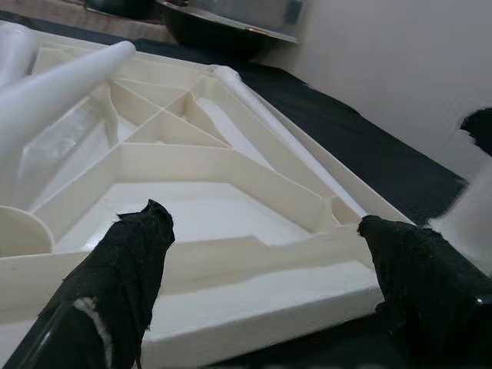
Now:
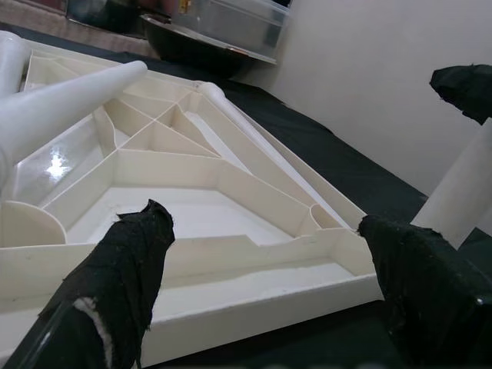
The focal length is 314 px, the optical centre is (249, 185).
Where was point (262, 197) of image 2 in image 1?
[278, 189]
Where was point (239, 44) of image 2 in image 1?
[258, 24]
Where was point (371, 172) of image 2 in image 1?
[401, 156]
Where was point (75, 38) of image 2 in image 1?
[94, 27]
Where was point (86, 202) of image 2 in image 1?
[86, 201]
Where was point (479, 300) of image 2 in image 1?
on the gripper
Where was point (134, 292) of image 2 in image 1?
on the gripper
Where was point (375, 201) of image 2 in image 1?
[405, 187]
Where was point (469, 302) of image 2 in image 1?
on the gripper
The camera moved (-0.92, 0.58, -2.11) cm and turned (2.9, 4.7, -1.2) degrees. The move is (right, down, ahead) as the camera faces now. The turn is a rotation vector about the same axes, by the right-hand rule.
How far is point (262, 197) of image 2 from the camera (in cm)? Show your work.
In image 1: (278, 189)
Lens distortion: small
Corrected for the turn = (278, 189) rotated by (-2.9, -4.7, 1.2) degrees = (252, 205)
Disparity in x = 252 − 262 = -10 px
Pixels from centre = 252 − 249 = 3 px
Depth = (focal length × move right − pixels from centre × move ahead) / disparity = (314 × (-0.92) − 3 × (-2.11)) / (-10) = (-288.88 − (-6.33)) / (-10) = -282.55 / (-10) = 28.3 cm
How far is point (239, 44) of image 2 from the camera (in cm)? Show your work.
In image 1: (258, 24)
Lens distortion: small
Corrected for the turn = (258, 24) rotated by (-2.9, -4.7, 1.2) degrees = (235, 43)
Disparity in x = 235 − 239 = -4 px, too small to triangulate
Estimated depth ≈ 88.6 cm
